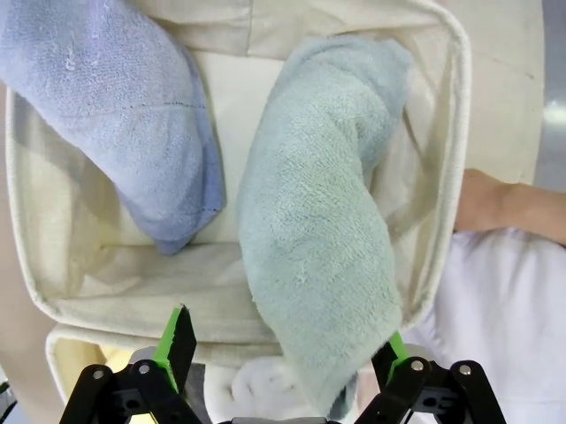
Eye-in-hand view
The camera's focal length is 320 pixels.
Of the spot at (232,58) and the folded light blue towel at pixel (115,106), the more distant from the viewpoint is the spot at (232,58).
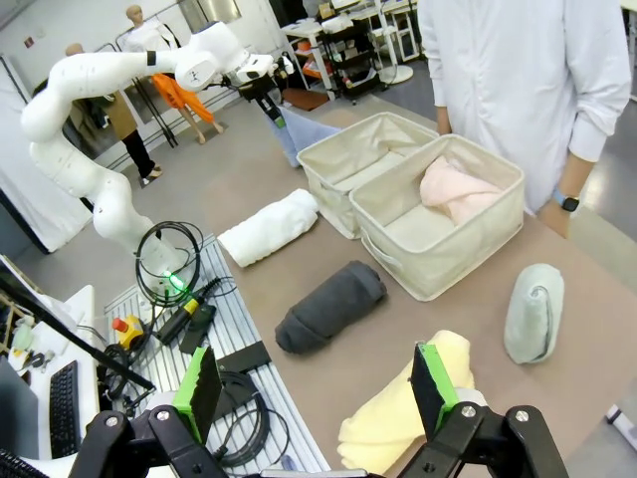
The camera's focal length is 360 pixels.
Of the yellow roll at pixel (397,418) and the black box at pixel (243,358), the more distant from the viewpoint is the black box.
